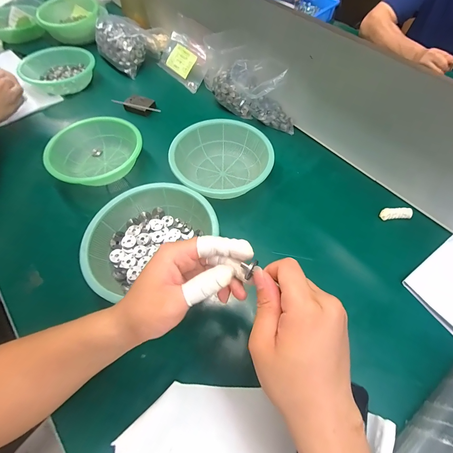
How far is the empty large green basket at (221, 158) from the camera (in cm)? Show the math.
Opposite edges: (167, 158), (274, 158)
Real size ≈ 20.5 cm
Size in pixels = 274 − 167 = 107 px
Focal length ≈ 260 px
Depth = focal length × real size ÷ size in pixels = 260 × 20.5 ÷ 107 = 49.8 cm
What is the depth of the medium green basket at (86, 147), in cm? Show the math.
Opposite edges: (43, 151), (141, 151)
Real size ≈ 18.8 cm
Size in pixels = 141 − 43 = 98 px
Depth = focal length × real size ÷ size in pixels = 260 × 18.8 ÷ 98 = 49.9 cm
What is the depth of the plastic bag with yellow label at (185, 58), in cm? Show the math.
Opposite edges: (165, 48), (204, 75)
Real size ≈ 13.0 cm
Size in pixels = √((204 − 165)² + (75 − 48)²) = 47 px
Depth = focal length × real size ÷ size in pixels = 260 × 13.0 ÷ 47 = 71.9 cm
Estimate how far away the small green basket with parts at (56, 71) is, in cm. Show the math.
Opposite edges: (16, 70), (93, 70)
Real size ≈ 19.6 cm
Size in pixels = 93 − 16 = 77 px
Depth = focal length × real size ÷ size in pixels = 260 × 19.6 ÷ 77 = 66.2 cm
